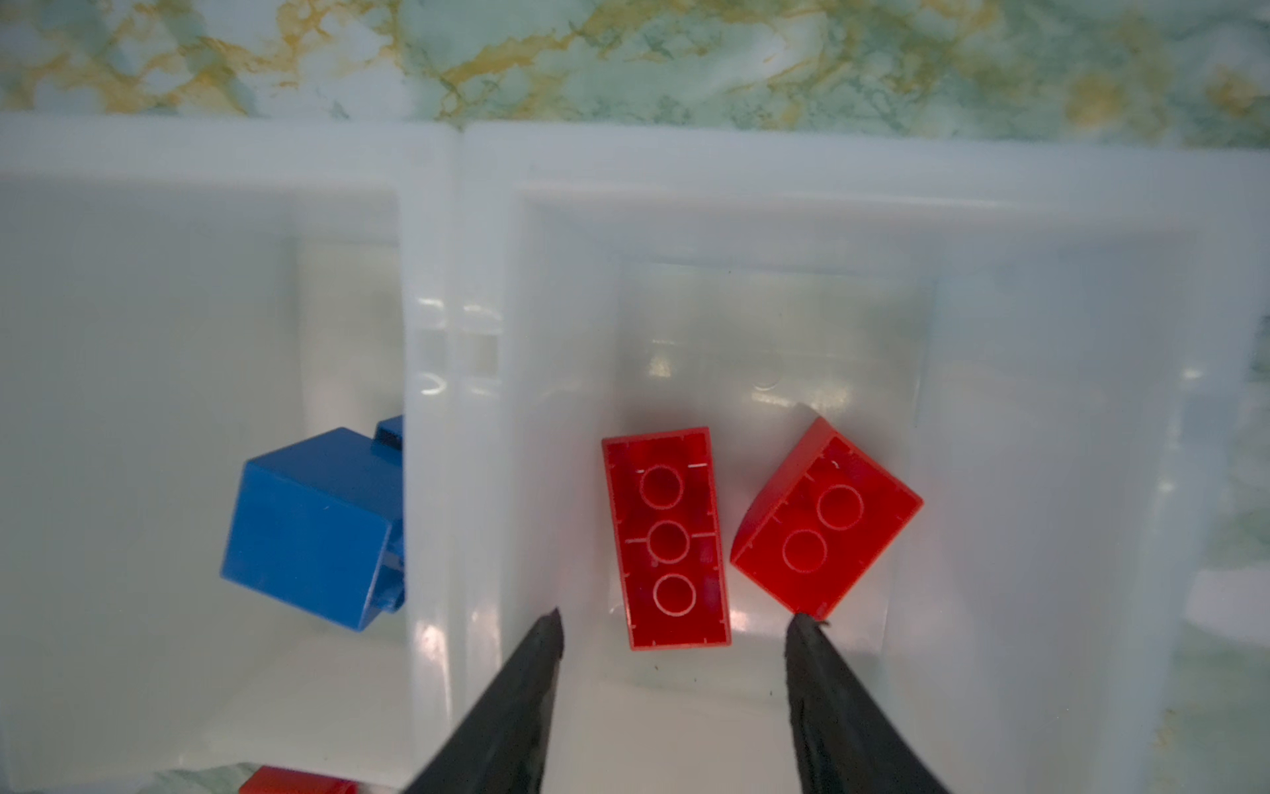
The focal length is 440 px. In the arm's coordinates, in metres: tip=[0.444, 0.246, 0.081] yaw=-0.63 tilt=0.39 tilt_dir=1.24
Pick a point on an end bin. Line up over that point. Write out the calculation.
End bin: pixel (1030, 412)
Going straight down, the gripper lands at: (677, 554)
Offset right in the image ≈ 0.074 m
Offset up in the image ≈ 0.046 m
Image right, in the arm's axes = (cos(yaw), sin(yaw)) = (cos(-0.63), sin(-0.63)) = (0.808, -0.589)
Image up, in the arm's axes = (-sin(yaw), cos(yaw)) = (0.589, 0.808)
Move = offset right × image right + offset up × image up = 0.074 × (0.808, -0.589) + 0.046 × (0.589, 0.808) = (0.087, -0.006) m
Target = tip + move = (0.444, 0.246) + (0.087, -0.006) = (0.531, 0.240) m
Length of the move = √(0.087² + (-0.006)²) = 0.087 m
Already lined up (within 0.02 m)? 0.087 ≥ 0.02, so no
